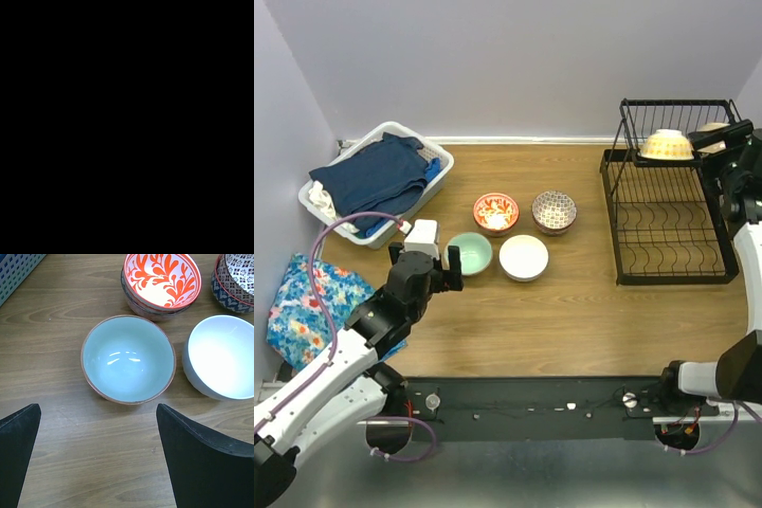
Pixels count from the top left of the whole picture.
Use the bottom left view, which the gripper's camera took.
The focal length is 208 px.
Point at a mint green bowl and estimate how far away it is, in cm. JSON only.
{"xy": [127, 359], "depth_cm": 29.7}
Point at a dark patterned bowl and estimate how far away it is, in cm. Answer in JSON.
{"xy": [248, 278], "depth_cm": 35.4}
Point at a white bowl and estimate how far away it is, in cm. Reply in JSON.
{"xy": [229, 357], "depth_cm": 30.3}
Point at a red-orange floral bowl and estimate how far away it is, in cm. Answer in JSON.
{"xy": [161, 278], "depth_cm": 33.2}
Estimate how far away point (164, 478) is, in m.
0.281
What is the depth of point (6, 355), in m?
0.313
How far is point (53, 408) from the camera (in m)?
0.296
